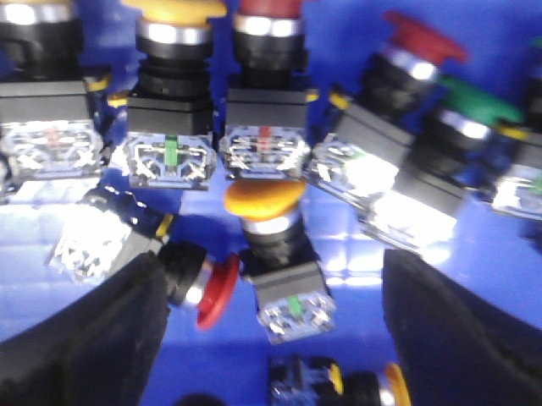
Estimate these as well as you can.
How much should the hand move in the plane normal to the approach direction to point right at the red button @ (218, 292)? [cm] The sideways and vertical offset from the gripper's axis to the red button @ (218, 292) is 2.2 cm to the left and 3.7 cm down.
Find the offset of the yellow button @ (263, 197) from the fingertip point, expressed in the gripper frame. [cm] To get to the yellow button @ (263, 197): 0.2 cm to the left, 0.9 cm up and 5.8 cm forward.
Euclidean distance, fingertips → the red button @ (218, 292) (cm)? About 7.3 cm.
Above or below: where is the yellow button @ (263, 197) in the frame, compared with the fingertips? In the frame, the yellow button @ (263, 197) is above the fingertips.
